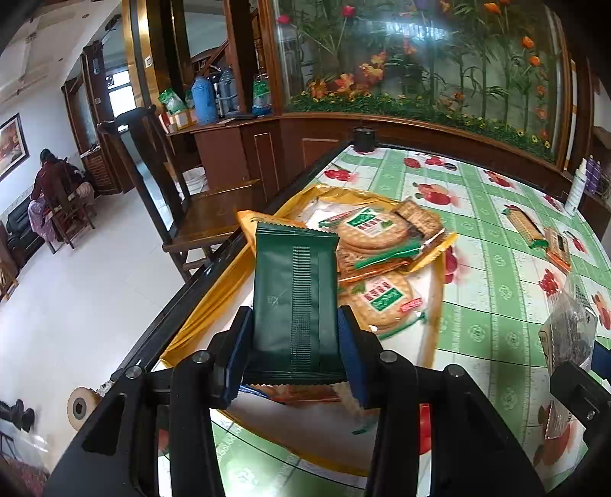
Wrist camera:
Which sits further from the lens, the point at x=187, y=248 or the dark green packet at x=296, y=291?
The point at x=187, y=248.
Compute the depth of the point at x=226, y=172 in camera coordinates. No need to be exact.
About 1.47 m.
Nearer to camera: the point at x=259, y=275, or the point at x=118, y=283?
The point at x=259, y=275.
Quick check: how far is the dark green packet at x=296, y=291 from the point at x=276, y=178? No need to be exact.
About 1.46 m.
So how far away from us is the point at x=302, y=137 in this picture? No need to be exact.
About 1.28 m.
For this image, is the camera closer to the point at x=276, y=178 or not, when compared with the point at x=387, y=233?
No.
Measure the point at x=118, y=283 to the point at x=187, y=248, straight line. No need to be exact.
About 1.07 m.
